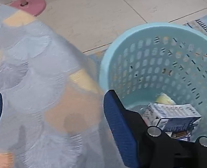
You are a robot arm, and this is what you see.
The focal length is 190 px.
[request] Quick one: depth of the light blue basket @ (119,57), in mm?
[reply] 349
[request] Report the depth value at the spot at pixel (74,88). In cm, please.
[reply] 18.8
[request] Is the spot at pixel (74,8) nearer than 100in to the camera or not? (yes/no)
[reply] Yes
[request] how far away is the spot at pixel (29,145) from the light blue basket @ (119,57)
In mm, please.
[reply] 240
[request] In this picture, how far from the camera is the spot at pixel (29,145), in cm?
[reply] 15.6
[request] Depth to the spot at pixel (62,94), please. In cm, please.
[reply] 18.4
